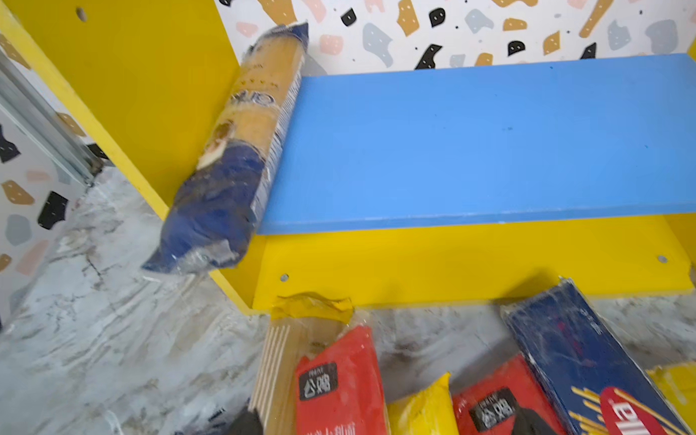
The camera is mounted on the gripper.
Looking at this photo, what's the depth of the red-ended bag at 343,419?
23.6 centimetres.
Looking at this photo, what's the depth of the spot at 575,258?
35.0 centimetres.
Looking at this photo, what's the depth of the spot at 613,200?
23.3 centimetres.
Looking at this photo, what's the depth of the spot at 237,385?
34.1 centimetres.
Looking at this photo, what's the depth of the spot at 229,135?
28.3 centimetres.
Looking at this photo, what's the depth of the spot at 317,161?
30.4 centimetres.
